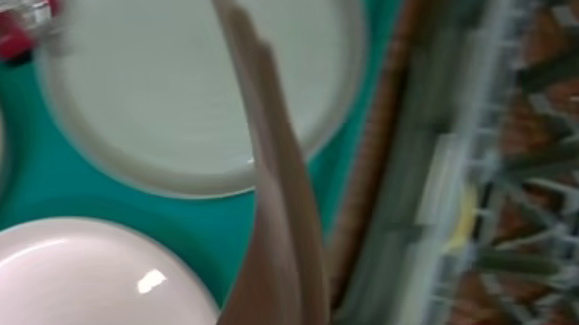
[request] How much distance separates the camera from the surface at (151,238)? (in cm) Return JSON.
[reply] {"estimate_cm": 27.5}
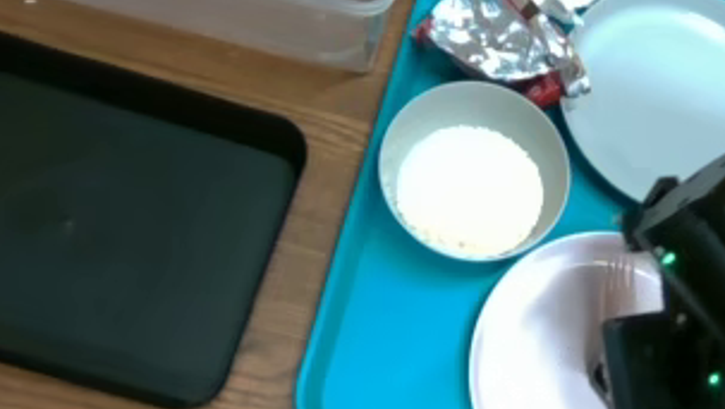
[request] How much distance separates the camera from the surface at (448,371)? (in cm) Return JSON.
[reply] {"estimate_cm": 48.4}
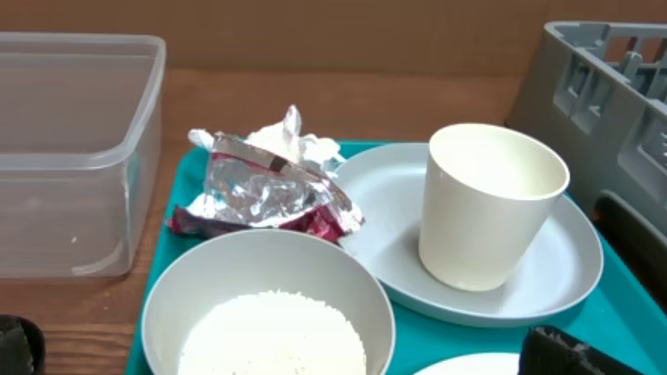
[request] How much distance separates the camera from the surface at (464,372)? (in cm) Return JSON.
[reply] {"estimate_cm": 27.2}
